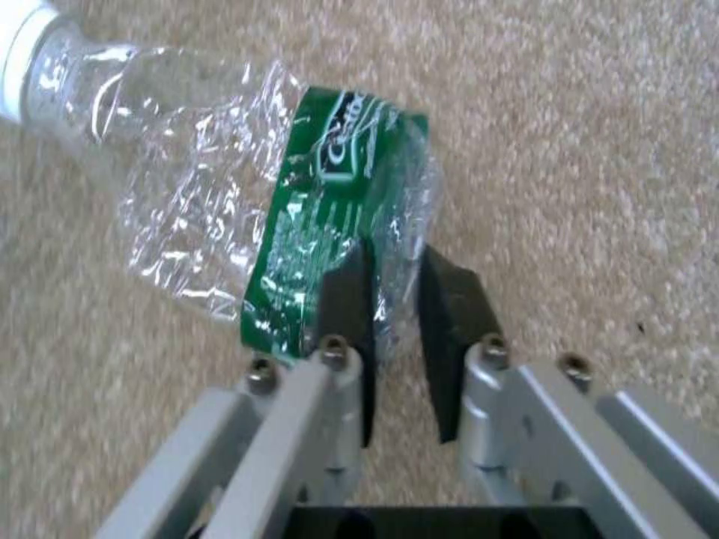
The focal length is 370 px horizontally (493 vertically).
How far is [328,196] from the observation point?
0.133 metres

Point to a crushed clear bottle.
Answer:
[225, 203]

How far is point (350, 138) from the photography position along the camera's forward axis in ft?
0.435

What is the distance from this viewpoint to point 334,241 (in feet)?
0.424
